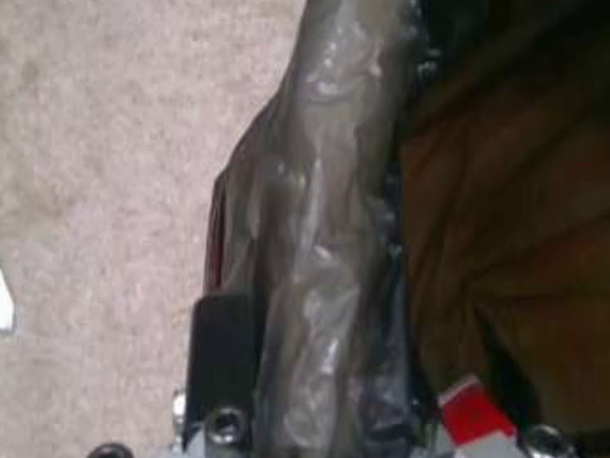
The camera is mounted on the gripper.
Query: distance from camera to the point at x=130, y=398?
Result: Roughly 0.397 m.
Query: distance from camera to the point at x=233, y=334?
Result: Roughly 0.119 m.
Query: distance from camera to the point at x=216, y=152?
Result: Roughly 0.523 m.
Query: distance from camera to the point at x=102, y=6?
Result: Roughly 0.598 m.
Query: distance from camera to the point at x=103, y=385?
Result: Roughly 0.399 m.
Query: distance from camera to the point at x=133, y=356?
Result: Roughly 0.414 m.
